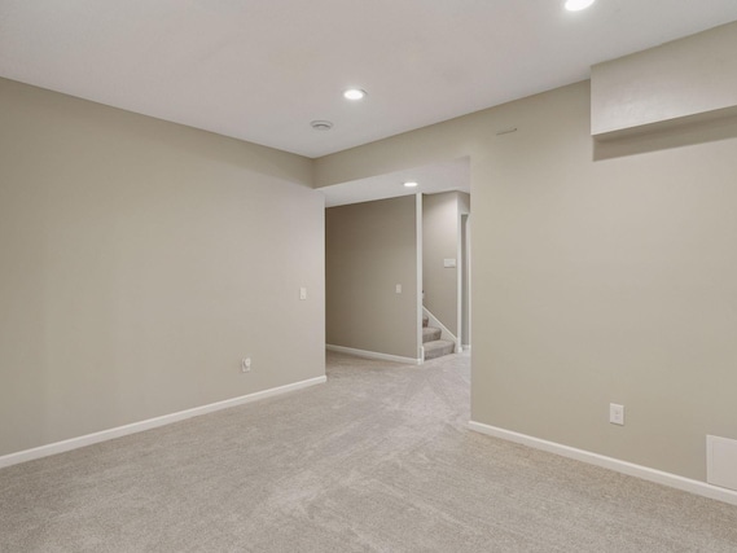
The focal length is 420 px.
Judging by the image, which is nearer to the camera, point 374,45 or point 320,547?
point 320,547

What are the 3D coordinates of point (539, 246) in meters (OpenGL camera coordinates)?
(1.22, 0.21, -3.02)

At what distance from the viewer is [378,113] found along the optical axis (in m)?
3.39

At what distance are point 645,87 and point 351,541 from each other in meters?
2.89

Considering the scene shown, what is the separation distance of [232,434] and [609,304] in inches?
113

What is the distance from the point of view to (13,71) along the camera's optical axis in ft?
8.85

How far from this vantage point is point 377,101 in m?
3.16

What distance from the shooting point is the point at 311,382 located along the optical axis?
15.6ft

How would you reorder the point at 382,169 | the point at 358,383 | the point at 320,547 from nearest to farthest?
the point at 320,547
the point at 382,169
the point at 358,383

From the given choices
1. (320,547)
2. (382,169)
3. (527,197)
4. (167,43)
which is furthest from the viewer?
(382,169)

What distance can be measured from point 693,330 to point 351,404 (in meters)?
2.76

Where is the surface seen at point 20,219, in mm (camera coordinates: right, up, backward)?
(-2318, 379, -2837)

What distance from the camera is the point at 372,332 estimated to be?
6.34 meters

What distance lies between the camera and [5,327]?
2779mm

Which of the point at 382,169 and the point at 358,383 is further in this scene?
the point at 358,383

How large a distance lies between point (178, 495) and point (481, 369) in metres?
2.24

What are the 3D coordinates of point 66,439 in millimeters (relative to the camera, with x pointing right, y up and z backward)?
(-2142, -1159, -3025)

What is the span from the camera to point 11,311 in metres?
2.80

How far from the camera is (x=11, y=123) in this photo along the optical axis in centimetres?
280

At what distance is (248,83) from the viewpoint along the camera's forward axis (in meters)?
2.86

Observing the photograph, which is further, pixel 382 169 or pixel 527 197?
pixel 382 169

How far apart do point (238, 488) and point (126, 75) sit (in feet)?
8.80

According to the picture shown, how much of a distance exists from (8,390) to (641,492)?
13.0ft
